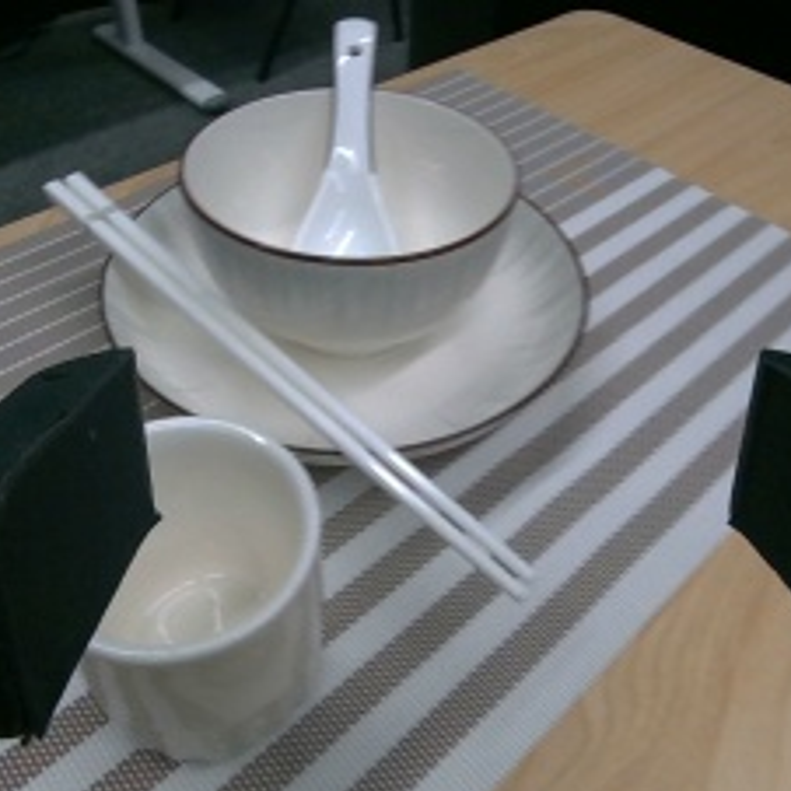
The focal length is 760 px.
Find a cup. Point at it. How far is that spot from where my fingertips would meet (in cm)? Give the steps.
Where the fingertips would meet: at (429, 387), depth ≈ 10.8 cm
Cup: at (201, 656), depth ≈ 15.2 cm
Ahead = object depth − fingertip depth = 15.2 − 10.8 = 4.4 cm
Right of the fingertips ≈ -4.4 cm
Down from the fingertips ≈ 5.2 cm
Total distance = √(ahead² + right² + down²) = √(4.4² + (-4.4)² + 5.2²) = 8.1 cm
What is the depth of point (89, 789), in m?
0.20
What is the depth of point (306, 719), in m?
0.21
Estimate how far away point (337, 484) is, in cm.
26.3
